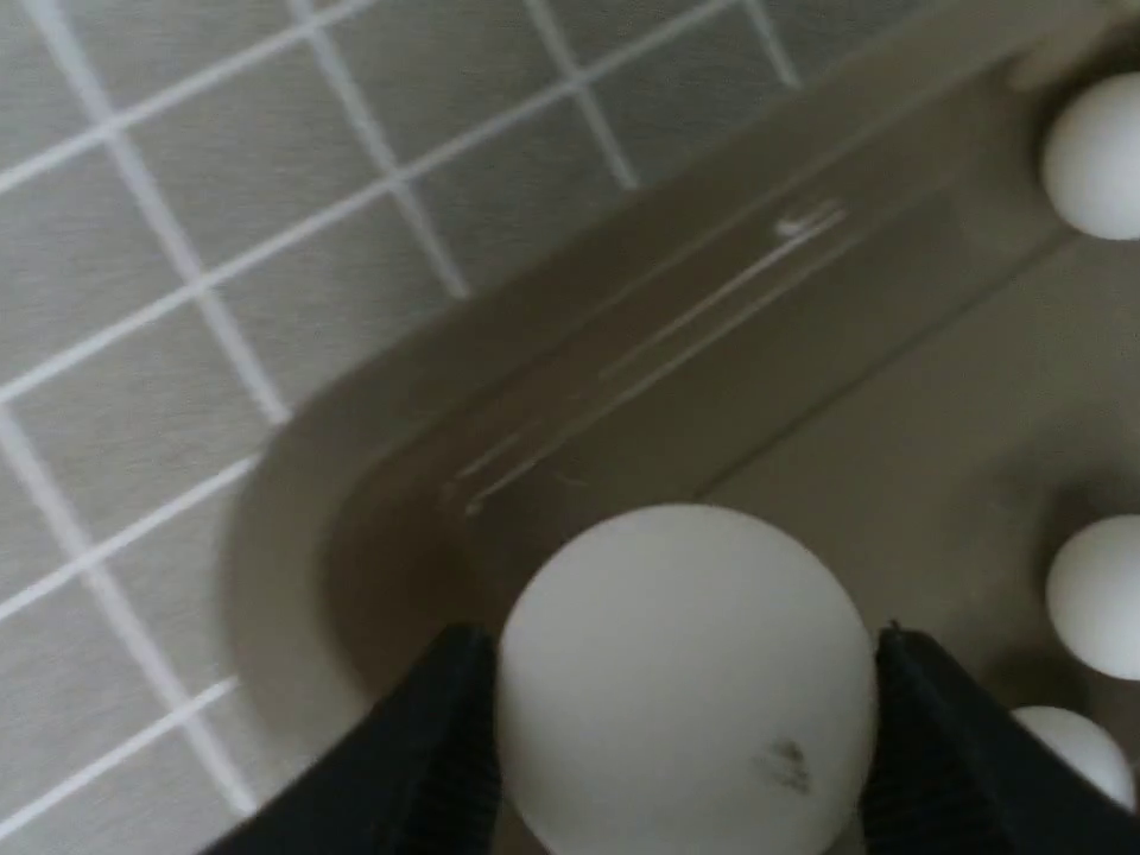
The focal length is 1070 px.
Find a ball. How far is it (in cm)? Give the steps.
Pixel: (689, 675)
Endpoints: (498, 680), (874, 680)
Apparent span = 874 − 498 = 376 px
Real span ≈ 3.7 cm
Depth = focal length × real span ÷ apparent span = 1070 × 3.7 ÷ 376 = 10.5 cm
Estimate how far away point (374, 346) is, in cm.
23.9
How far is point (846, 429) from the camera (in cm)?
26.0
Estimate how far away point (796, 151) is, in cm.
16.2
